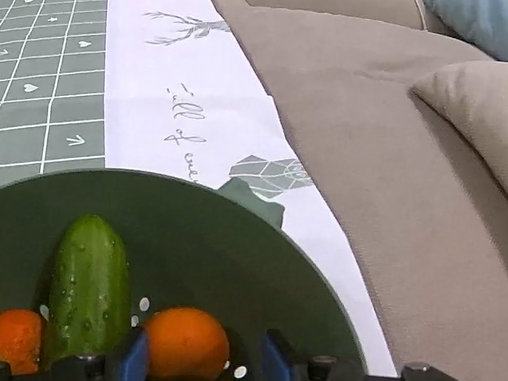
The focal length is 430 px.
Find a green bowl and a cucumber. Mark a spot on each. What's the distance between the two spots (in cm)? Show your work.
Green bowl: at (199, 249), depth ≈ 19.7 cm
Cucumber: at (90, 288), depth ≈ 17.2 cm
Gap in the image plane ≈ 4.7 cm
Depth gap = 19.7 − 17.2 = 2.5 cm
Straight-line distance = √(gap in the image plane² + depth gap²) = √(4.7² + 2.5²) = 5.3 cm
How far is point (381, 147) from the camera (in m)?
0.35
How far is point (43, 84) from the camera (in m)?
0.38
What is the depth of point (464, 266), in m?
0.28
